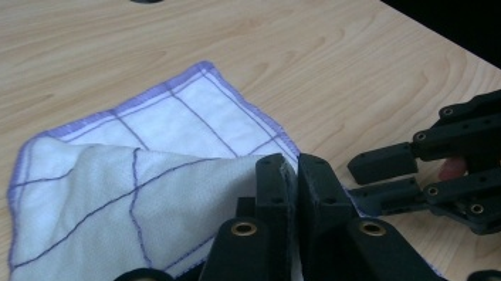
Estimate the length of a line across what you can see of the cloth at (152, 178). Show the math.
Physical size: about 18.3 cm
Edge pixels: (8, 263), (264, 113)
Size in the image = sqrt((264 - 8)^2 + (263 - 113)^2) = 297 px
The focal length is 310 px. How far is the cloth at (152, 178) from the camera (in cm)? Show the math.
Depth = focal length * physical size / size in the image = 310 * 18.3 / 297 = 19.1 cm
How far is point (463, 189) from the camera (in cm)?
15.8
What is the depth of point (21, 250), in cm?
16.2
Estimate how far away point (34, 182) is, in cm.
18.6
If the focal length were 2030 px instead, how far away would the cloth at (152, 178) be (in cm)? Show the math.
Depth = focal length * physical size / size in the image = 2030 * 18.3 / 297 = 125.1 cm
